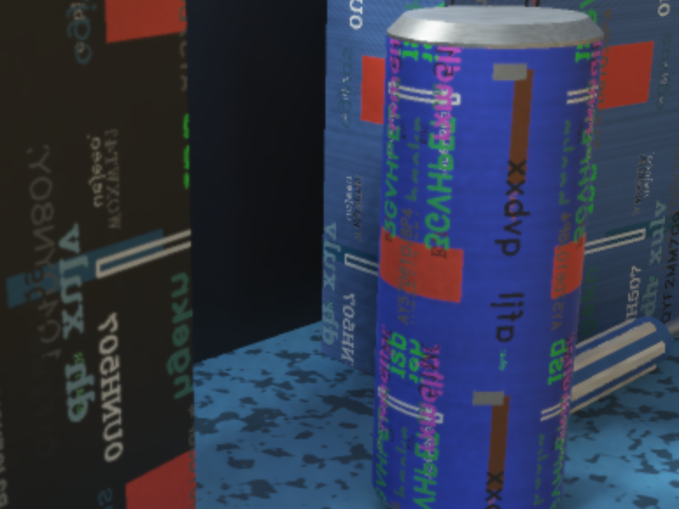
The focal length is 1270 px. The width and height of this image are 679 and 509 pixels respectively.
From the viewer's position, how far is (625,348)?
0.438 m

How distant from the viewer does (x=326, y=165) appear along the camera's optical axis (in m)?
0.450

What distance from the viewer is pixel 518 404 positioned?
1.073ft

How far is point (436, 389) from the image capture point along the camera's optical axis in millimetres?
327

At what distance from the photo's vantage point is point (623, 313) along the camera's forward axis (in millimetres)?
492

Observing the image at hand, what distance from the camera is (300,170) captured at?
48.0cm

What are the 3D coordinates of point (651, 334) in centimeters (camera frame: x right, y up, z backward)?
(10.8, -2.8, -45.1)

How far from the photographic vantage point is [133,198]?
0.244m

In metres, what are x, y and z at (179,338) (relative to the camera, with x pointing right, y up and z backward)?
(-0.033, -0.017, -0.262)

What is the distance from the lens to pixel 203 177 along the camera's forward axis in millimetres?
444

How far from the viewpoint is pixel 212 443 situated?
1.289 feet

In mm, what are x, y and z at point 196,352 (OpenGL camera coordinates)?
(-52, -35, -458)
